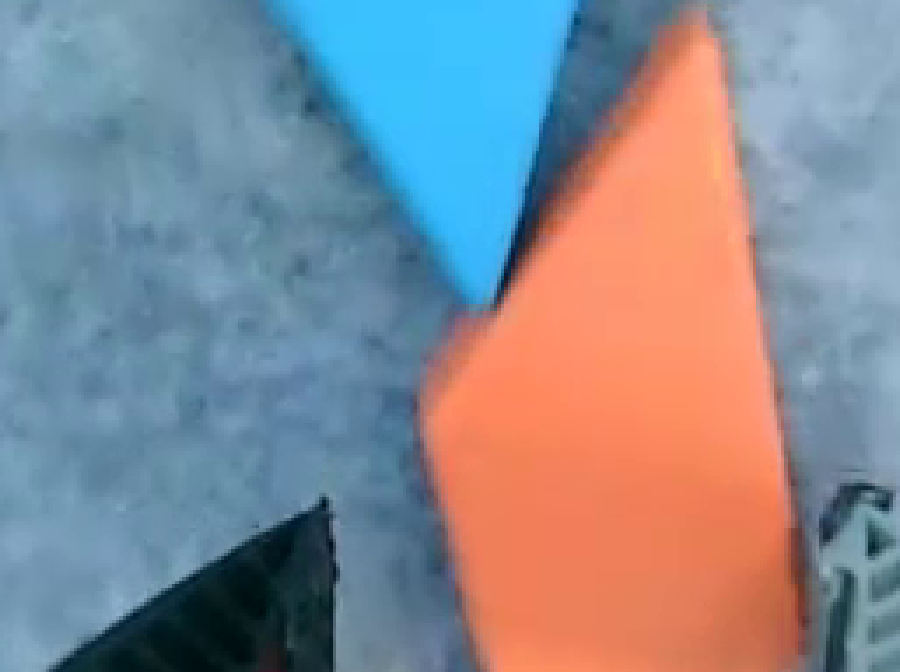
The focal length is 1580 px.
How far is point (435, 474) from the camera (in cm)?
11.4
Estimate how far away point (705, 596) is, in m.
0.12
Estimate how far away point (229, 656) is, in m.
0.11
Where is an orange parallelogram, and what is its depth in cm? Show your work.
Location: (604, 435)
Endpoints: (439, 493), (781, 438)
Span in pixels = sqrt((781 - 439)^2 + (493 - 438)^2) = 346 px
Actual span: about 2.5 cm
Depth = focal length * actual span / span in pixels = 1580 * 2.5 / 346 = 11.4 cm
